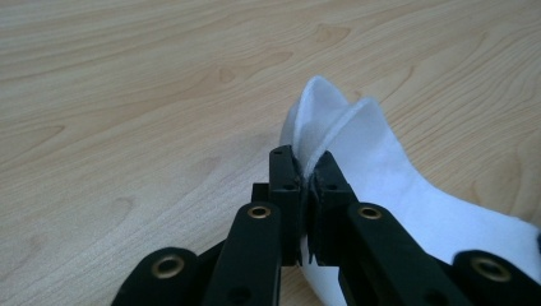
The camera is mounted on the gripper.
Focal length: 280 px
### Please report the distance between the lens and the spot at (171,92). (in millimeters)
185

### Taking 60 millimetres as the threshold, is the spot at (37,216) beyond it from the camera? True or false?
true

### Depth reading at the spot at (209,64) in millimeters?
202

